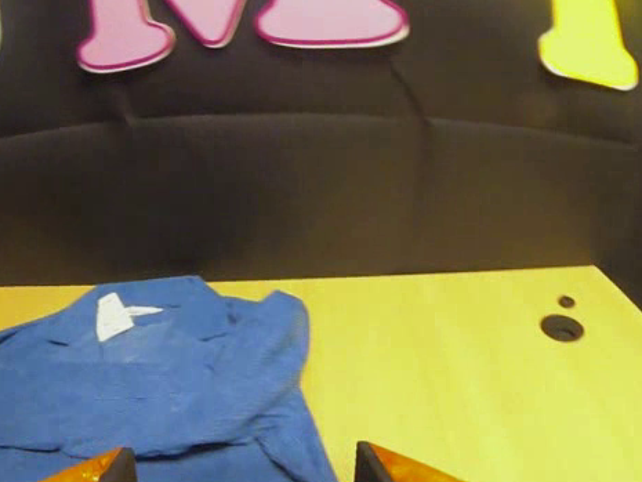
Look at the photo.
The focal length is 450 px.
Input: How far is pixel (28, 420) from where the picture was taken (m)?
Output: 0.323
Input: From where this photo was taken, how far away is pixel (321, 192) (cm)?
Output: 53.0
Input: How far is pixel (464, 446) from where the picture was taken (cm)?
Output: 30.5
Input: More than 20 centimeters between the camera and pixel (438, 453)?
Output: Yes.
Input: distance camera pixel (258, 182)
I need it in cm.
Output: 52.1
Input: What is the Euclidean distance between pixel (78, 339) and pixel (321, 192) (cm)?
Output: 35.9
